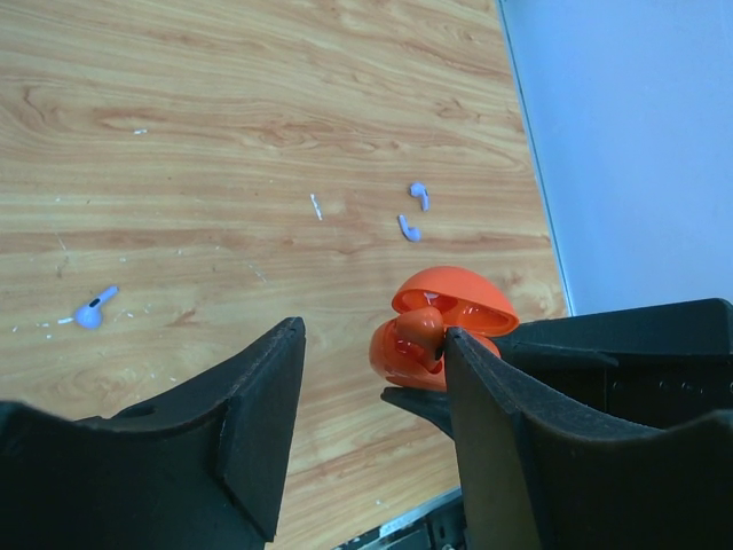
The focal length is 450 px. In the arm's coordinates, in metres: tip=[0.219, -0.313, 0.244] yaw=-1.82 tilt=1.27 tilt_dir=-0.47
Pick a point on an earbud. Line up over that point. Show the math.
Earbud: at (87, 315)
Spot straight below the gripper: (190, 380)
Offset right in the picture ≈ -0.073 m
Offset up in the picture ≈ 0.035 m
Picture right, in the arm's axes = (cos(yaw), sin(yaw)) = (cos(-1.82), sin(-1.82)) = (-0.247, -0.969)
Picture up, in the arm's axes = (-sin(yaw), cos(yaw)) = (0.969, -0.247)
Move = offset right × picture right + offset up × picture up = -0.073 × (-0.247, -0.969) + 0.035 × (0.969, -0.247) = (0.052, 0.062) m
New position = tip + move = (0.219, -0.313) + (0.052, 0.062) = (0.271, -0.251) m
Length of the move = √(0.052² + 0.062²) = 0.081 m
Already lined up (within 0.02 m)? 0.081 ≥ 0.02, so no
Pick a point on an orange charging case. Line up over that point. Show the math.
Orange charging case: at (443, 297)
Spot straight below the gripper: (190, 380)
Offset right in the picture ≈ 0.022 m
Offset up in the picture ≈ 0.014 m
Picture right, in the arm's axes = (cos(yaw), sin(yaw)) = (cos(-1.82), sin(-1.82)) = (-0.247, -0.969)
Picture up, in the arm's axes = (-sin(yaw), cos(yaw)) = (0.969, -0.247)
Move = offset right × picture right + offset up × picture up = 0.022 × (-0.247, -0.969) + 0.014 × (0.969, -0.247) = (0.008, -0.025) m
New position = tip + move = (0.219, -0.313) + (0.008, -0.025) = (0.227, -0.338) m
Length of the move = √(0.008² + (-0.025)²) = 0.026 m
Already lined up (within 0.02 m)? 0.026 ≥ 0.02, so no
